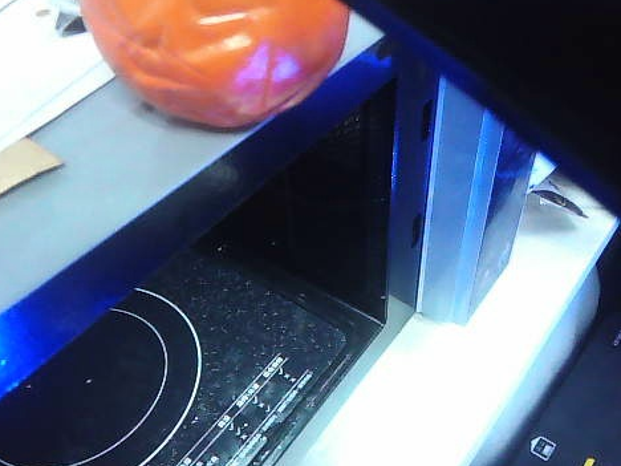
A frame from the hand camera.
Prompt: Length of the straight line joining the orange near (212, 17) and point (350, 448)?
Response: approx 11.8 inches

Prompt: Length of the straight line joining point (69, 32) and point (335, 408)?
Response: approx 10.4 inches

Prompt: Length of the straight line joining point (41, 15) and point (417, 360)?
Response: approx 12.2 inches

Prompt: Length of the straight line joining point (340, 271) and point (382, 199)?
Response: approx 3.1 inches

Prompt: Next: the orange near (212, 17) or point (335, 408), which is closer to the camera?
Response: Going with the orange near (212, 17).

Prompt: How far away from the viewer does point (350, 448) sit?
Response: The camera is 14.9 inches from point (350, 448).

